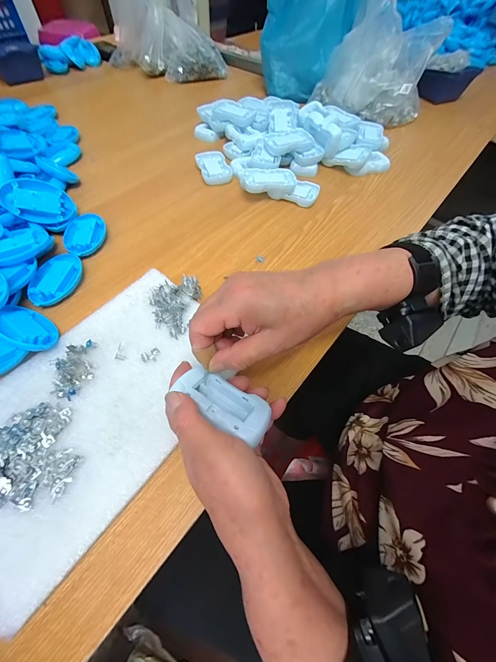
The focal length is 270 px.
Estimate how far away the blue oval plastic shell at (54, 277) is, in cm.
36.0
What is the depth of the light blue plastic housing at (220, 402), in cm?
23.8
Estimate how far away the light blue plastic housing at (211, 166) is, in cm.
51.9
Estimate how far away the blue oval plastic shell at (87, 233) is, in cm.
40.4
